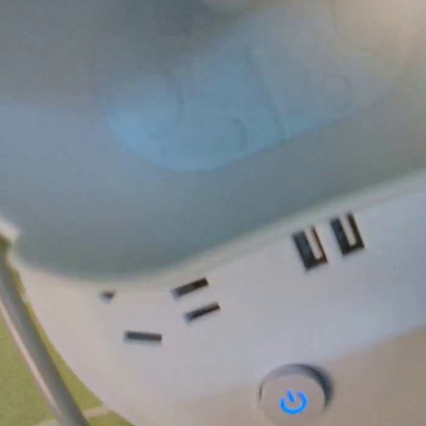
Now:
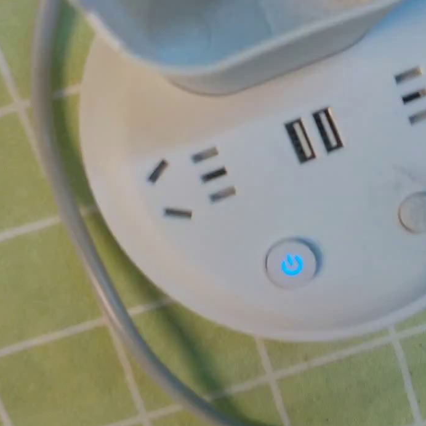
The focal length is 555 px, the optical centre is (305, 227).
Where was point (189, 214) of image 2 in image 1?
[158, 338]
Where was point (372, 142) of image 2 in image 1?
[403, 245]
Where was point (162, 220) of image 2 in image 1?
[123, 345]
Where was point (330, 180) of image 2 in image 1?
[346, 293]
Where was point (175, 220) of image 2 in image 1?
[140, 345]
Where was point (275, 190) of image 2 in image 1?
[273, 306]
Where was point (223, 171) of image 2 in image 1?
[203, 282]
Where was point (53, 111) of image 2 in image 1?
out of view
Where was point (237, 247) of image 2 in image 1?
[224, 374]
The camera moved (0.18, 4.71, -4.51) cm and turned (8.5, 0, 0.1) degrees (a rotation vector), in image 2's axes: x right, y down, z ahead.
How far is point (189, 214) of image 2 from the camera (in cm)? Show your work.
Same point in image 1: (158, 338)
Lens distortion: small
Corrected for the turn = (158, 338) rotated by (-8.5, 0, -0.1) degrees = (152, 427)
Parallax in y = 427 - 214 = 213 px
Pixels from centre = 427 - 227 = 200 px
Depth = (focal length * move down - pixels from centre * move ahead) / parallax = (555 * 4.71 - 200 * (-4.51)) / 213 = (2614.05 - (-902)) / 213 = 3516.05 / 213 = 16.5 cm
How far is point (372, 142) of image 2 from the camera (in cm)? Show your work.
Same point in image 1: (403, 245)
Lens distortion: small
Corrected for the turn = (403, 245) rotated by (-8.5, 0, -0.1) degrees = (405, 328)
Parallax in y = 328 - 142 = 186 px
Pixels from centre = 328 - 227 = 101 px
Depth = (focal length * move down - pixels from centre * move ahead) / parallax = (555 * 4.71 - 101 * (-4.51)) / 186 = (2614.05 - (-455.51)) / 186 = 3069.56 / 186 = 16.5 cm
